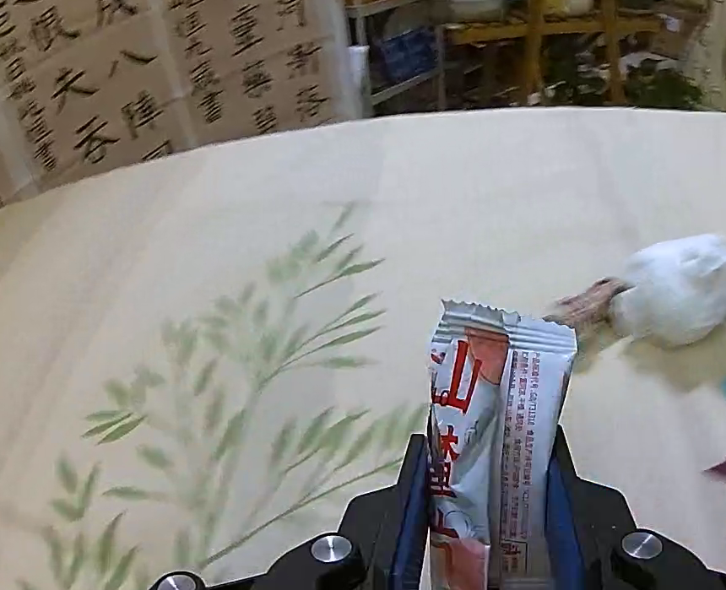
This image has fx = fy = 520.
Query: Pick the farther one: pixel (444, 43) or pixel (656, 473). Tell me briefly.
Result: Probably pixel (444, 43).
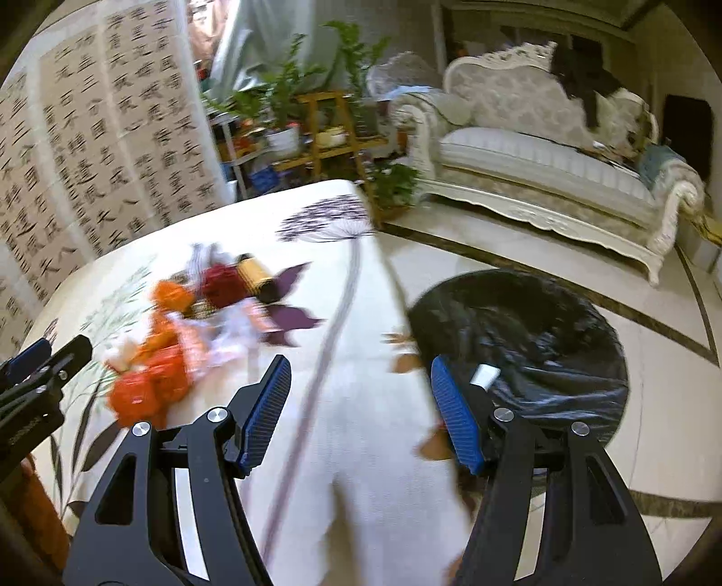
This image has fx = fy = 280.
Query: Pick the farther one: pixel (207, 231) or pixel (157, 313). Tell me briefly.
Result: Probably pixel (207, 231).
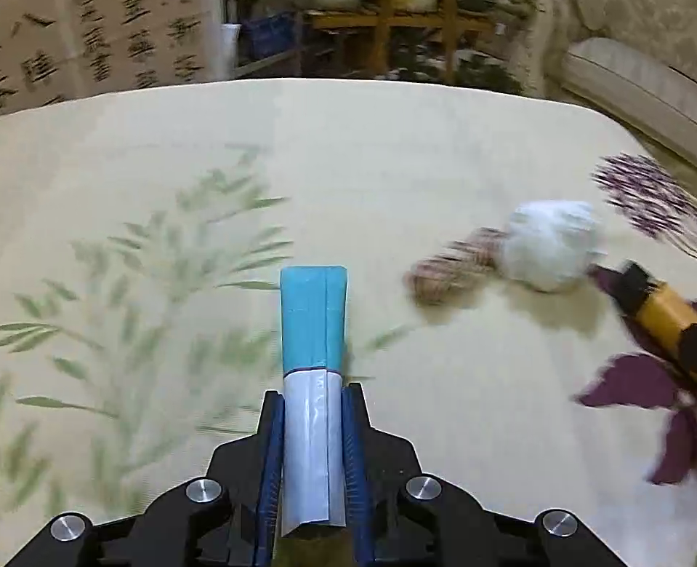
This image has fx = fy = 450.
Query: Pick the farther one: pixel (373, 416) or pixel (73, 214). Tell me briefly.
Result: Probably pixel (73, 214).
